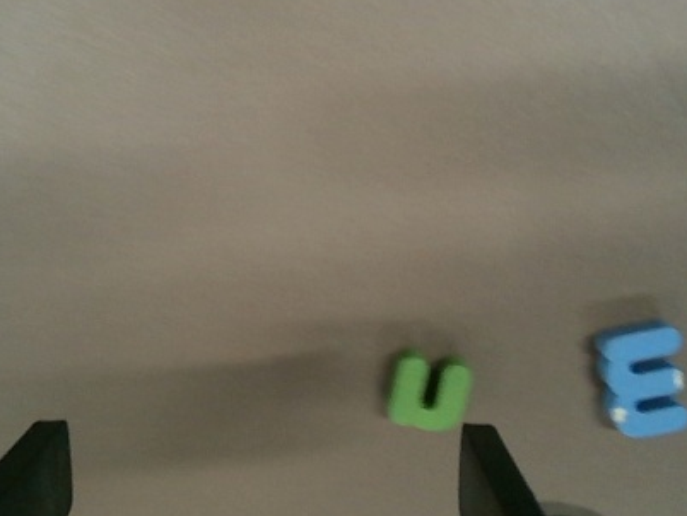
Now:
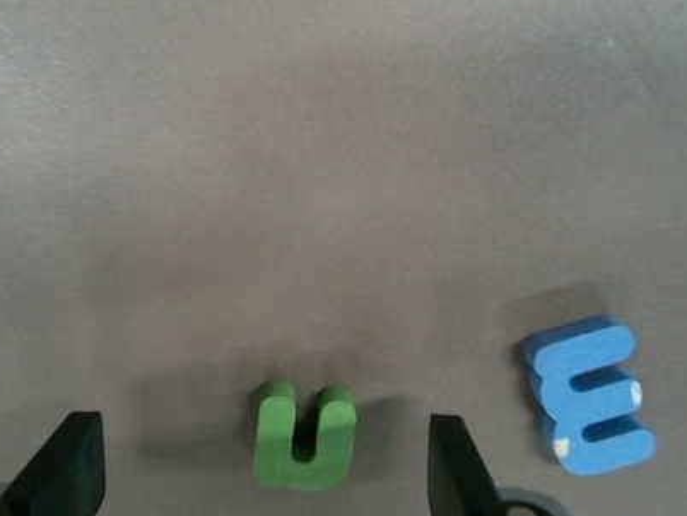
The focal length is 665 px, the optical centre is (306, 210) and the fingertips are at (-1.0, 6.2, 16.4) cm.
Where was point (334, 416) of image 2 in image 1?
[455, 377]
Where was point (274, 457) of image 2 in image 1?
[406, 404]
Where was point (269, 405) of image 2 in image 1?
[405, 364]
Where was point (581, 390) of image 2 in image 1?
[637, 373]
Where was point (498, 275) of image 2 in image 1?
[574, 283]
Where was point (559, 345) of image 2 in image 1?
[622, 339]
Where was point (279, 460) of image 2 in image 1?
[409, 406]
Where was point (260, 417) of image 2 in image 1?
[397, 373]
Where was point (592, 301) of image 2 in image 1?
[650, 308]
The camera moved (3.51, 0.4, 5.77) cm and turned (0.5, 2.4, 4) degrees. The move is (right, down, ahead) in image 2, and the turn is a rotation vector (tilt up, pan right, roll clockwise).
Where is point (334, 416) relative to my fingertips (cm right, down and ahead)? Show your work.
Match in image 1: (455, 377)
Lens distortion: small
Without the rotation = (455, 377) rotated by (-0.5, -2.4, -4) degrees = (438, 372)
Shift in x = 438 − 334 = 104 px
Pixels from centre = 438 − 306 = 132 px
Depth = (focal length × move right − pixels from centre × move ahead) / shift = (665 × 3.51 − 132 × 5.77) / 104 = (2334.15 − 761.64) / 104 = 1572.51 / 104 = 15.1 cm
Right of the camera = (x − centre x) × depth / focal length = (334 − 306) × 15.1 / 665 = 0.6 cm
Down from the camera = (y − centre y) × depth / focal length = (416 − 210) × 15.1 / 665 = 4.7 cm
From the fingertips = (right, down, depth) − fingertips = (0.6, 4.7, 15.1) − (-1.0, 6.2, 16.4) = (1.6, -1.5, -1.3) cm
Between the fingers? maybe
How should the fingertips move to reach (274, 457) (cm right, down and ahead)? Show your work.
Match in image 1: (406, 404)
Lens distortion: small
Without the rotation = (406, 404) rotated by (-0.5, -2.4, -4) degrees = (391, 403)
Shift in x = 391 − 274 = 117 px
Pixels from centre = 391 − 306 = 85 px
Depth = (focal length × move right − pixels from centre × move ahead) / shift = (665 × 3.51 − 85 × 5.77) / 117 = (2334.15 − 490.45) / 117 = 1843.7 / 117 = 15.8 cm
Right of the camera = (x − centre x) × depth / focal length = (274 − 306) × 15.8 / 665 = -0.8 cm
Down from the camera = (y − centre y) × depth / focal length = (457 − 210) × 15.8 / 665 = 5.9 cm
From the fingertips = (right, down, depth) − fingertips = (-0.8, 5.9, 15.8) − (-1.0, 6.2, 16.4) = (0.2, -0.3, -0.6) cm
Between the fingers? yes
